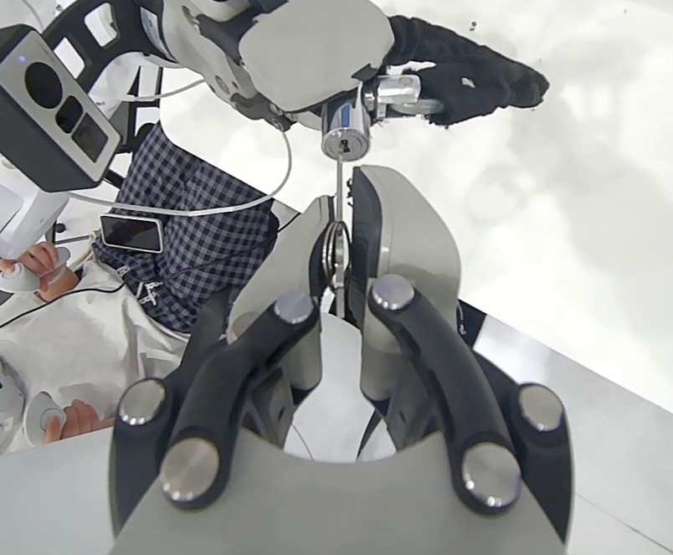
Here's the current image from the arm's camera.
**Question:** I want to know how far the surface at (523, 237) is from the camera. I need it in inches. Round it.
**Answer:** approx. 16 inches

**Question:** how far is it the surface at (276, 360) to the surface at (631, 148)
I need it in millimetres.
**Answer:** approx. 398 millimetres

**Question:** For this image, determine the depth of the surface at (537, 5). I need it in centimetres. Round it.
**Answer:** approx. 32 centimetres

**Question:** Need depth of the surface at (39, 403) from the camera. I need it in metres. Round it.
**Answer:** approx. 0.72 metres

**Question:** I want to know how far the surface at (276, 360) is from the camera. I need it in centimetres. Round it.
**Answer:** approx. 9 centimetres

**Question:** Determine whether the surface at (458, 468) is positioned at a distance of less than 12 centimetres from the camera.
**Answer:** yes

